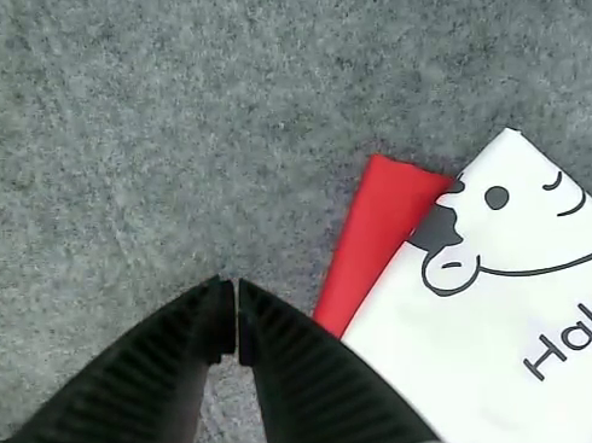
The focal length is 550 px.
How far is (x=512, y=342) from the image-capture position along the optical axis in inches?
9.84

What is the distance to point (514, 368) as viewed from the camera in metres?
0.254

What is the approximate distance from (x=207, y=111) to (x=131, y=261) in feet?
0.252

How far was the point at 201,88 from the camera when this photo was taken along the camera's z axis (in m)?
0.229

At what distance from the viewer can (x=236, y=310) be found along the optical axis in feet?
0.441

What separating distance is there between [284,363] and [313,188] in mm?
147

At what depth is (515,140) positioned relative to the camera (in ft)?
0.753

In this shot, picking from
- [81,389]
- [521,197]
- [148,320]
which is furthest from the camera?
[521,197]

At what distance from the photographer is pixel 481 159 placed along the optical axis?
232mm

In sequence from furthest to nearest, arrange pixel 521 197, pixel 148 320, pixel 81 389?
pixel 521 197, pixel 148 320, pixel 81 389

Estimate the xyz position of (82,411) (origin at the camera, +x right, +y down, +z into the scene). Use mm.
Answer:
(-35, 31, 88)

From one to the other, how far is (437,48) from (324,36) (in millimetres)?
49

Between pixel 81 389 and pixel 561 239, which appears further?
pixel 561 239

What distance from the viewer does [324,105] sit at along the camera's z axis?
0.237 metres

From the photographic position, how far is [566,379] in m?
0.257

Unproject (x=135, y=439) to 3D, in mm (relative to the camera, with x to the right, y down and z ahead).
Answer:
(-25, 34, 85)

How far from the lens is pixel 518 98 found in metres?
0.245

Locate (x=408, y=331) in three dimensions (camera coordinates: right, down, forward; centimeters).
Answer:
(4.9, 4.8, 24.3)

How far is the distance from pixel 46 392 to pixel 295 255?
0.139 meters

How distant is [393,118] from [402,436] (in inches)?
6.93

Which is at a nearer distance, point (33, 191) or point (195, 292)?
point (195, 292)

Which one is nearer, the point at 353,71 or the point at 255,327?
the point at 255,327

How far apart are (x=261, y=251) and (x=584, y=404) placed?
165 mm
